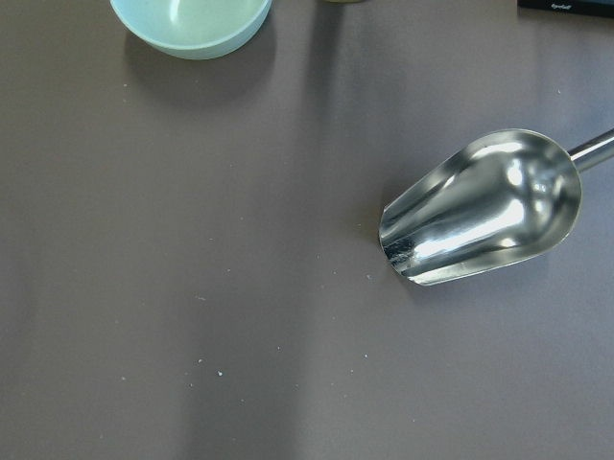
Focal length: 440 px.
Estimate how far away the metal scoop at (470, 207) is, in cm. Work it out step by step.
Actual size: about 15.1 cm
Opposite edges: (379, 235), (579, 175)
Size in pixels = sqrt((579 - 379)^2 + (235 - 175)^2) = 209 px
Distance = focal length * actual size / size in pixels = 440 * 15.1 / 209 = 31.8 cm
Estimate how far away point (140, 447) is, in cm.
35.3
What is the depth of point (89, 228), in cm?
37.8
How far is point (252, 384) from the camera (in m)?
0.35
